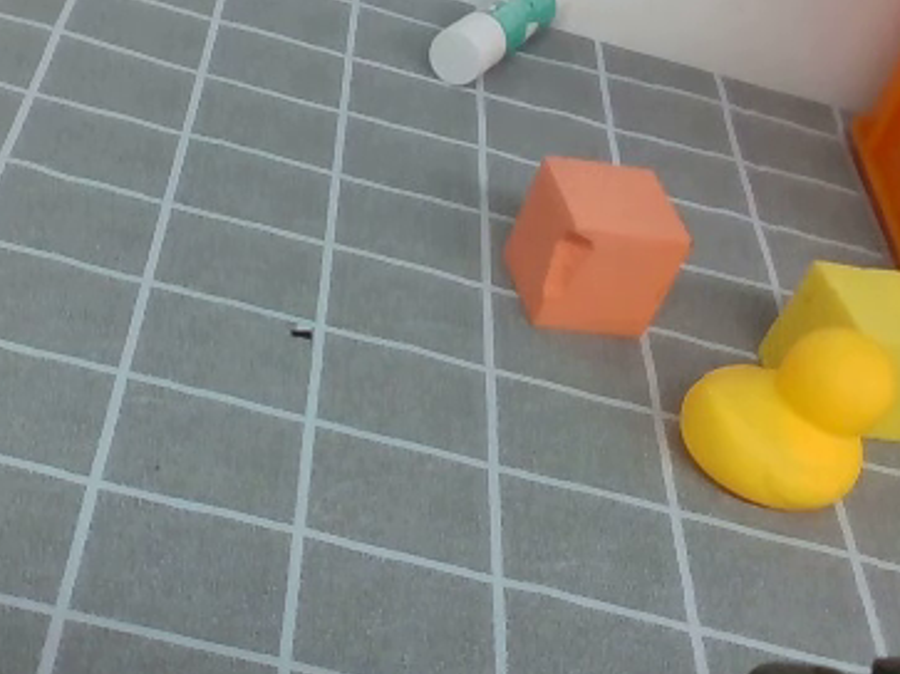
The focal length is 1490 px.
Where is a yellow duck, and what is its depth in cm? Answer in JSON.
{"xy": [777, 434], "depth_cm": 40.1}
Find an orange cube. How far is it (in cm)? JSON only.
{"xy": [601, 244], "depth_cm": 43.1}
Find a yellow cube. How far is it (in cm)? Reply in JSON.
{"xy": [891, 306], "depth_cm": 41.6}
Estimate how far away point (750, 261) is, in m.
0.51
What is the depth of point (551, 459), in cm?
40.6
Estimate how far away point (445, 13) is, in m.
0.60
